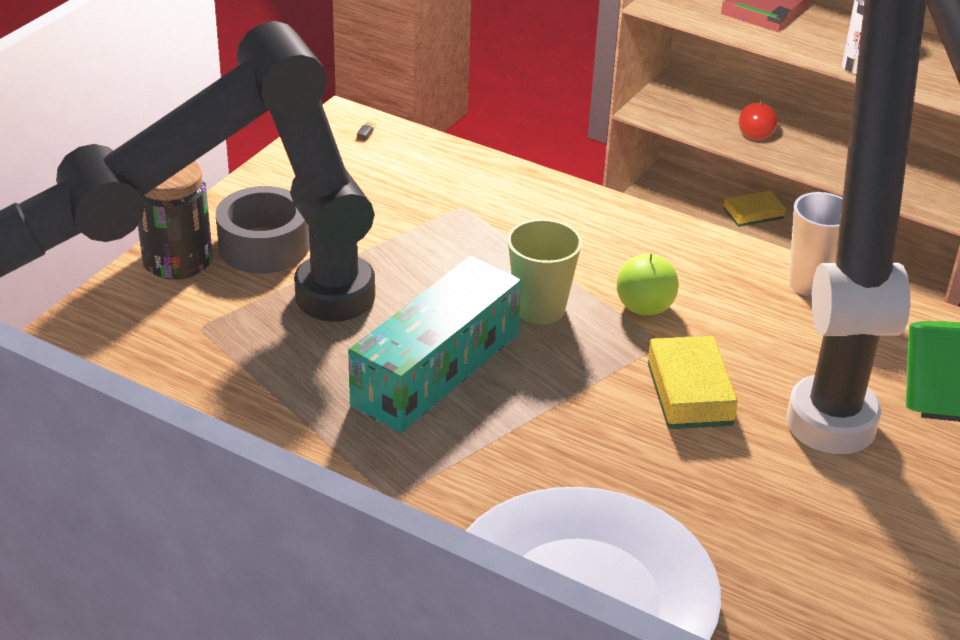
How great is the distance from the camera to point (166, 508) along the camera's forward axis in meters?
1.083

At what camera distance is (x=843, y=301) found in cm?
140.3

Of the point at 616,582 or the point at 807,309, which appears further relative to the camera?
the point at 807,309

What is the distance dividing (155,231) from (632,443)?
1.832 ft

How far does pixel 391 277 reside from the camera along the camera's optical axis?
170.7 cm

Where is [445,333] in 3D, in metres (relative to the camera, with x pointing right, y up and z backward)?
(-0.034, -0.013, -1.515)

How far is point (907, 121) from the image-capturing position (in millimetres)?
1353

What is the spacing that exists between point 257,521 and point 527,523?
0.421m

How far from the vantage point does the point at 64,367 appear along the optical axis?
3.492 ft

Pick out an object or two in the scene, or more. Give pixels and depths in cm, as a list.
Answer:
- jar (177,226): 164.4 cm
- cup (540,276): 159.9 cm

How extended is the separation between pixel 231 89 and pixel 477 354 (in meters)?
0.364

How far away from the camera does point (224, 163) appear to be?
2202mm

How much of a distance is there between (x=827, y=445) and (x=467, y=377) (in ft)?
1.196

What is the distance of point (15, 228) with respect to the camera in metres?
1.425

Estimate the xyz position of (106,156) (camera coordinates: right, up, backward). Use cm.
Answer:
(-35.3, 15.4, -145.6)

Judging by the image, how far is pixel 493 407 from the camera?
1.543 meters

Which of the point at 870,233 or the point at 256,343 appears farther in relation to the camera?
the point at 256,343

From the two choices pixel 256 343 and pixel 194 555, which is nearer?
pixel 194 555
